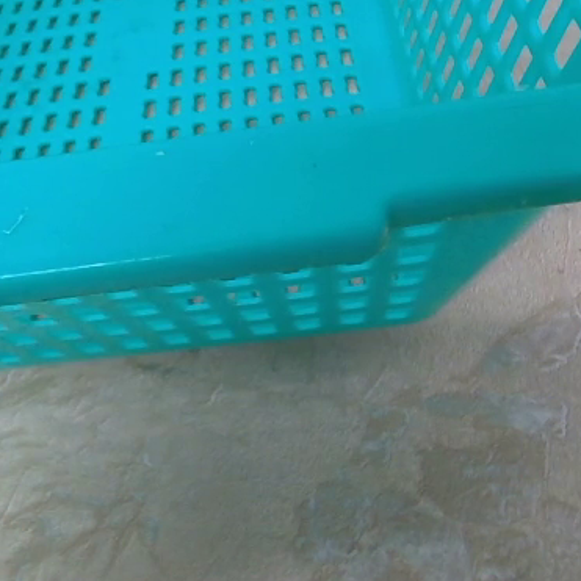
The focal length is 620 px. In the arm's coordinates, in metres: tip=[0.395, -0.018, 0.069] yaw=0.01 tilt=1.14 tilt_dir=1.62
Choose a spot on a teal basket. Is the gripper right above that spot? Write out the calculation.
Teal basket: pixel (135, 99)
Going straight down, the gripper lands at: (319, 526)
Error right in the picture: about -0.064 m
Error up in the picture: about 0.140 m
Picture right, in the arm's axes = (cos(yaw), sin(yaw)) = (cos(0.01), sin(0.01)) = (1.000, 0.010)
Picture up, in the arm's axes = (-sin(yaw), cos(yaw)) = (-0.010, 1.000)
Move = error right * picture right + error up * picture up = -0.064 * (1.000, 0.010) + 0.140 * (-0.010, 1.000) = (-0.065, 0.139) m
Target = tip + move = (0.395, -0.018) + (-0.065, 0.139) = (0.330, 0.121) m
Distance to move = sqrt((-0.065)^2 + 0.139^2) = 0.153 m
Lined up (within 0.02 m)? 0.153 >= 0.02, so no
